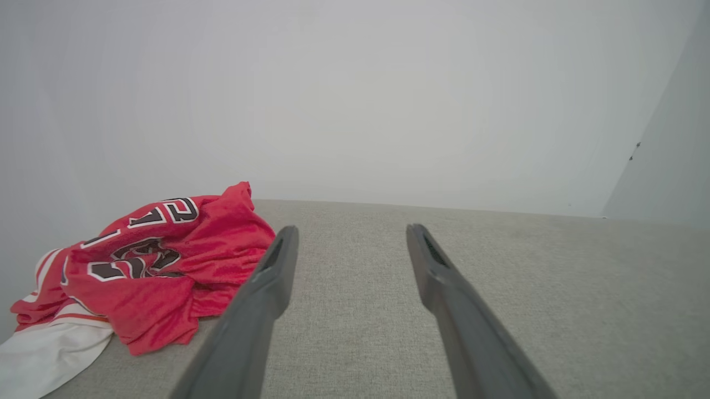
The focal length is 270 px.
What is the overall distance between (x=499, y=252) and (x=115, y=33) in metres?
0.738

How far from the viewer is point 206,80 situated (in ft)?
1.718

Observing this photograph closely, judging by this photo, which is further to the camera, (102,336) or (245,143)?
(245,143)

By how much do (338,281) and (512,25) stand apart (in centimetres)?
56.7

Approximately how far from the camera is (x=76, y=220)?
0.620 meters

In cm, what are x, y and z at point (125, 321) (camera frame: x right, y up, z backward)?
(-17.3, -9.9, -19.7)

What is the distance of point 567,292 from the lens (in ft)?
0.919

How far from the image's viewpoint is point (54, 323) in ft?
0.690

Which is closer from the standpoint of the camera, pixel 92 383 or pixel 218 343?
pixel 218 343

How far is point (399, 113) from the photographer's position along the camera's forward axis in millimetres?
570

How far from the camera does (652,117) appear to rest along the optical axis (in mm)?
612

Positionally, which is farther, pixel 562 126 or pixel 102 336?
pixel 562 126

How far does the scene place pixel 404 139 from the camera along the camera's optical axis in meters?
0.594

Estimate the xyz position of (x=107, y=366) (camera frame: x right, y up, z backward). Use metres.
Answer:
(-0.207, -0.148, -0.215)

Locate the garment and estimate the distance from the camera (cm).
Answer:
(155, 266), 24.4 cm

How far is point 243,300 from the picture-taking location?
0.068m

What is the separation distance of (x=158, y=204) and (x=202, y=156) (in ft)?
1.313

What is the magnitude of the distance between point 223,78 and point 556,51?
2.186 ft
